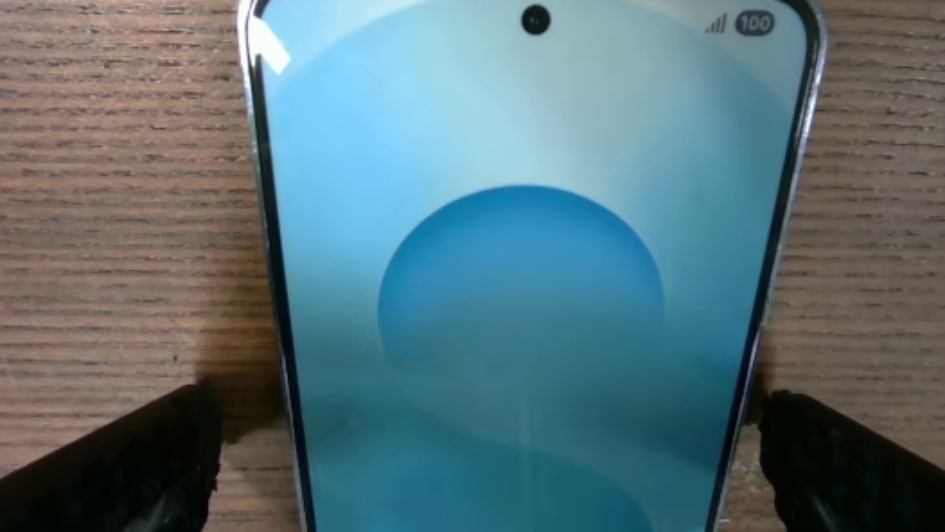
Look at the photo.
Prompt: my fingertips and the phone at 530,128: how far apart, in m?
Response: From the fingertips, the distance to the phone at 530,128 comes to 0.049 metres.

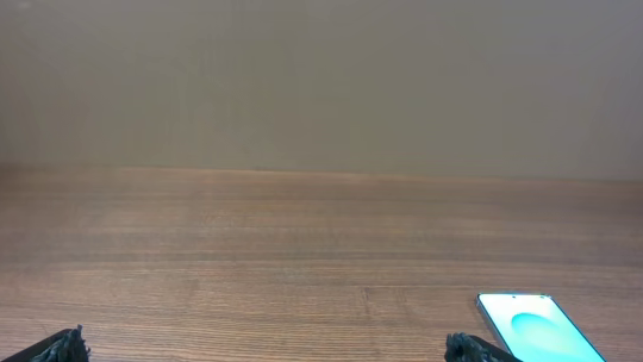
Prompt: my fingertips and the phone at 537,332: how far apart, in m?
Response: From the fingertips, the distance to the phone at 537,332 comes to 0.323 metres.

